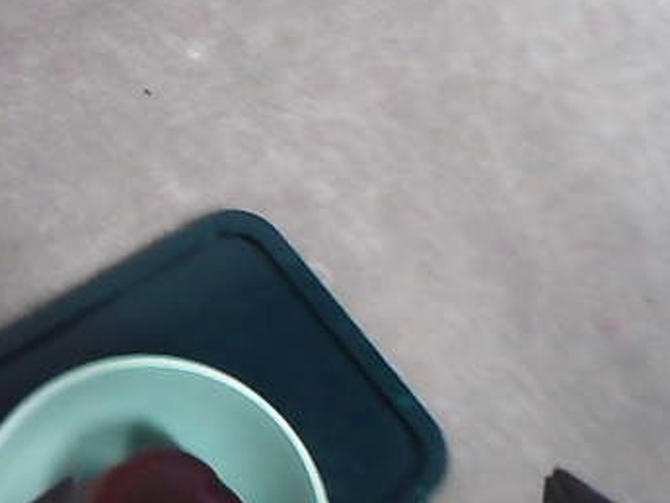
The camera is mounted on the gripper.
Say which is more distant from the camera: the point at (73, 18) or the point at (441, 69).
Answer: point at (441, 69)
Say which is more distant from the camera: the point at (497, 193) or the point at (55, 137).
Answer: point at (497, 193)
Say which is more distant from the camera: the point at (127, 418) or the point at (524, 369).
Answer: point at (524, 369)
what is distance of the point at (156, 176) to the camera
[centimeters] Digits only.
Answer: 42.5
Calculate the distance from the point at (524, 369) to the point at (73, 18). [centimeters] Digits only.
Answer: 29.1
